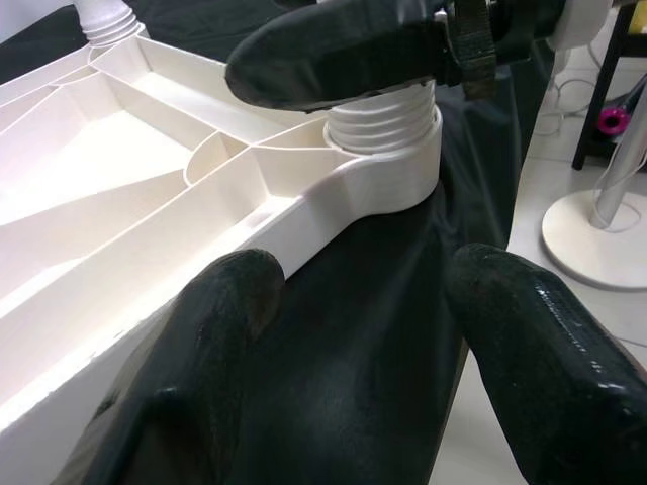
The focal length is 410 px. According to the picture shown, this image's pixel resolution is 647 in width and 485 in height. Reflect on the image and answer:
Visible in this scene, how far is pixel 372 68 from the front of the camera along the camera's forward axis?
106 mm

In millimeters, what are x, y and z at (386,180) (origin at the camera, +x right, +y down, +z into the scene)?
(26, -25, 179)

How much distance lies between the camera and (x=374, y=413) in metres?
0.139

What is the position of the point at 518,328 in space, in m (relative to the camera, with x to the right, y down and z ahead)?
(0.033, 0.016, 0.069)

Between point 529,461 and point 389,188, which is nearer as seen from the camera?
point 529,461

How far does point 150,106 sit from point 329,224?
0.163m

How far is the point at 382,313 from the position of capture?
0.162 meters

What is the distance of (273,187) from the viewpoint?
19.8 centimetres

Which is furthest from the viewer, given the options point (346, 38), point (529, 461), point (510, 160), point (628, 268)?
point (628, 268)

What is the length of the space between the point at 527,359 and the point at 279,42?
0.092 meters

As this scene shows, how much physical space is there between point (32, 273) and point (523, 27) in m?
0.214

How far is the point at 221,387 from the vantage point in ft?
0.204

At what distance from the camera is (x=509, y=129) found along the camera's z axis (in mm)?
253

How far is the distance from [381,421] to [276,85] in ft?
0.367

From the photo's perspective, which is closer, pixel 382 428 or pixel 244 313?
pixel 244 313

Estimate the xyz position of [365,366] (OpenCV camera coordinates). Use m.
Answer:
(0.014, 0.046, 0.147)

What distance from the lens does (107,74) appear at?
11.44 inches

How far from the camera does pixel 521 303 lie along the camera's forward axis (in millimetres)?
70

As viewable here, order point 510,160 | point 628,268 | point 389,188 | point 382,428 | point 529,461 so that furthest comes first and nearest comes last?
point 628,268
point 510,160
point 389,188
point 382,428
point 529,461

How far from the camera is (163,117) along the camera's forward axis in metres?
0.257

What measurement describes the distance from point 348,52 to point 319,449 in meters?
0.118

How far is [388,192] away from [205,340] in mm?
135

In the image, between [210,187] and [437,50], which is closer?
[437,50]
